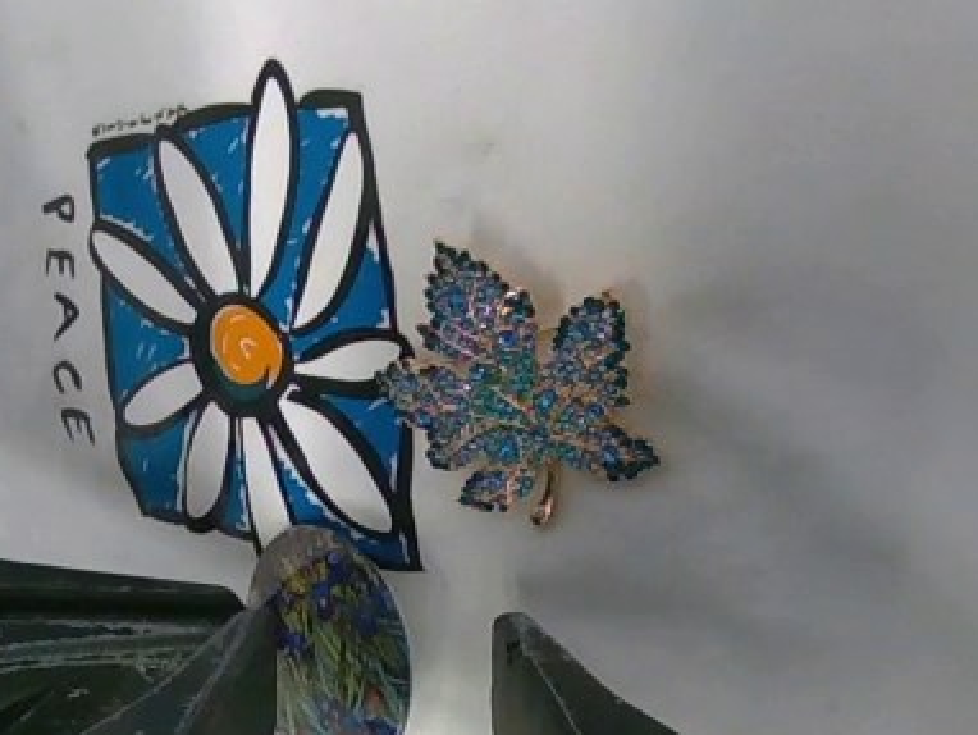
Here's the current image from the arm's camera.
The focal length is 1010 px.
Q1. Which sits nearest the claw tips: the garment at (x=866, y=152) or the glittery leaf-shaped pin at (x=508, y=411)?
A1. the glittery leaf-shaped pin

